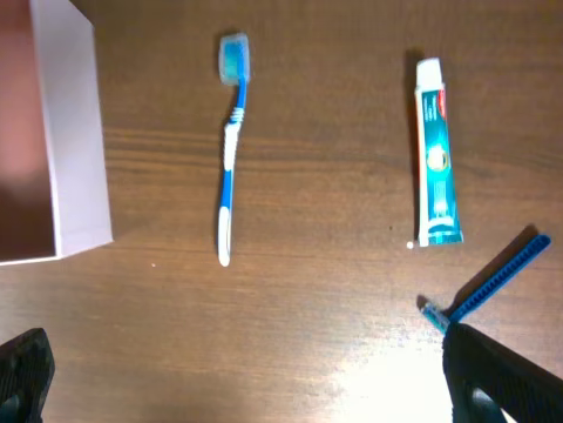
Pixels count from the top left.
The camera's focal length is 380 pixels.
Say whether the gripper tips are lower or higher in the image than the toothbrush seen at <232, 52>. lower
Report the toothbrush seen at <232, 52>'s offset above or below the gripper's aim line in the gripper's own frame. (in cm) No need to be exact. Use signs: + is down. -6
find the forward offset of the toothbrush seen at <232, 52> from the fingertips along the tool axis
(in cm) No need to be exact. 27
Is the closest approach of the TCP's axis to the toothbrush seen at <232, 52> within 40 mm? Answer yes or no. no
